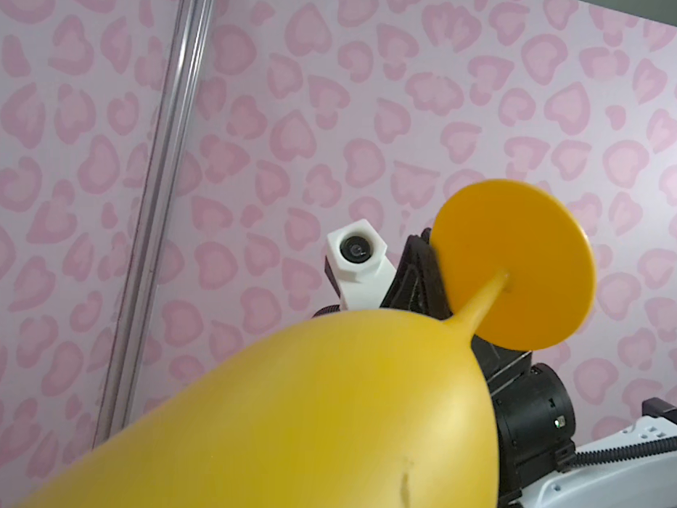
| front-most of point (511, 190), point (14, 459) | Point (511, 190). |
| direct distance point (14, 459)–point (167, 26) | 23.1 in. |
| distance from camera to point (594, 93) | 28.2 in. |
